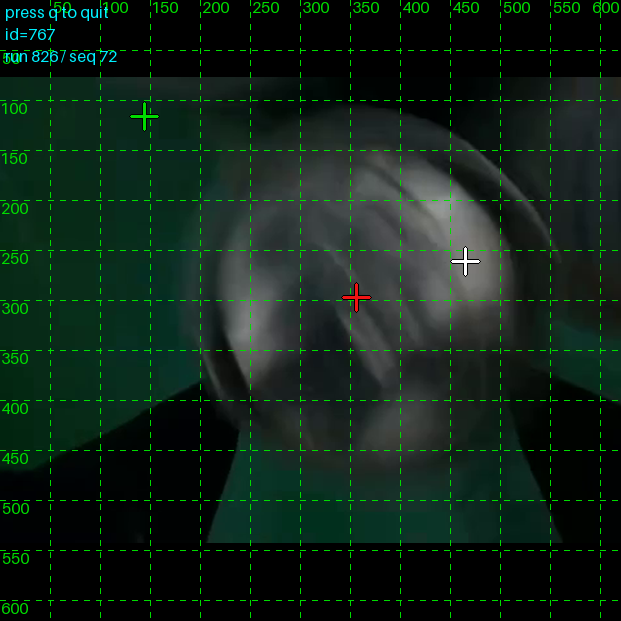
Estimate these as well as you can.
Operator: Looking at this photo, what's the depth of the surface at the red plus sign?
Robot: Roughly 0.070 m.
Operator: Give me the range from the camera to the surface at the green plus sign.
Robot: Roughly 0.173 m.
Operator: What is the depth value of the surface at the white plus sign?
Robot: Roughly 0.070 m.
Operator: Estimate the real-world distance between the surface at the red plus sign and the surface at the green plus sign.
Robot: Roughly 0.148 m.
